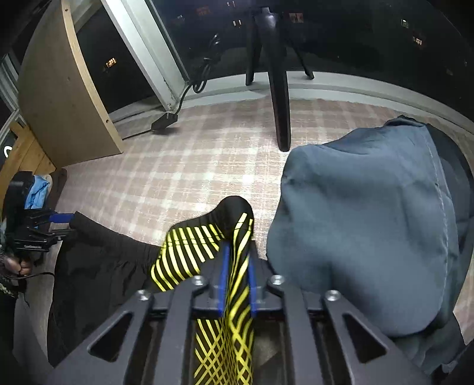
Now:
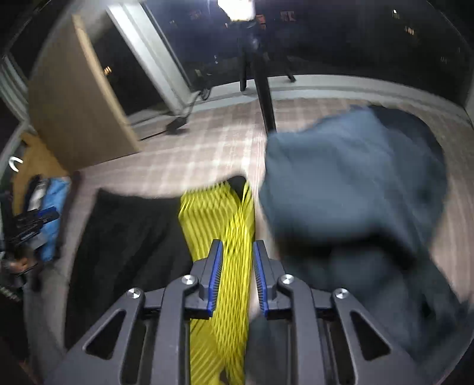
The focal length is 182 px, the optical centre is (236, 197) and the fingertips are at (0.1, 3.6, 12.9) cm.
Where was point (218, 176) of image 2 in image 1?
[211, 195]
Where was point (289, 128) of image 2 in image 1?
[307, 137]
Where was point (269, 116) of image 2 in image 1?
[285, 120]
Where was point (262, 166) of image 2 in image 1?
[272, 187]
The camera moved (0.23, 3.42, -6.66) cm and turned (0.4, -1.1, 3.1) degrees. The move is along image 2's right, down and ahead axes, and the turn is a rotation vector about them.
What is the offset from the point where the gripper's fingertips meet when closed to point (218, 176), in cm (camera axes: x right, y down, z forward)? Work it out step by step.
Match in image 1: (211, 195)
Lens distortion: small
With the camera's turn undone = (211, 195) rotated by (-0.4, 1.1, -3.1) degrees = (215, 198)
Disparity in y = 198 - 176 = 22 px
Pixels from centre = 198 - 197 = 1 px
Depth = (focal length × move down - pixels from centre × move ahead) / disparity = (182 × 3.42 - 1 × (-6.66)) / 22 = (622.44 - (-6.66)) / 22 = 629.1 / 22 = 28.6 cm
Right of the camera = (x - centre x) × depth / focal length = (218 - 236) × 28.6 / 182 = -2.8 cm
Down from the camera = (y - centre y) × depth / focal length = (176 - 197) × 28.6 / 182 = -3.3 cm
Offset = (right, down, depth) - fingertips = (-2.8, -3.3, 28.6) - (0.1, 3.6, 12.9) = (-2.9, -6.9, 15.7) cm
Between the fingers? no
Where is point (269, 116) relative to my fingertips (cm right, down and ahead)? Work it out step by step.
Match in image 1: (285, 120)
Lens distortion: small
With the camera's turn undone = (285, 120) rotated by (-0.4, 1.1, -3.1) degrees = (284, 118)
Disparity in x = 284 - 269 = 15 px
Pixels from centre = 284 - 236 = 48 px
Depth = (focal length × move right - pixels from centre × move ahead) / disparity = (182 × 0.23 - 48 × (-6.66)) / 15 = (41.86 - (-319.68)) / 15 = 361.54 / 15 = 24.1 cm
Right of the camera ≈ 4.7 cm
Down from the camera ≈ -11.7 cm
Offset = (right, down, depth) - fingertips = (4.7, -11.7, 24.1) - (0.1, 3.6, 12.9) = (4.6, -15.3, 11.2) cm
Between the fingers? no
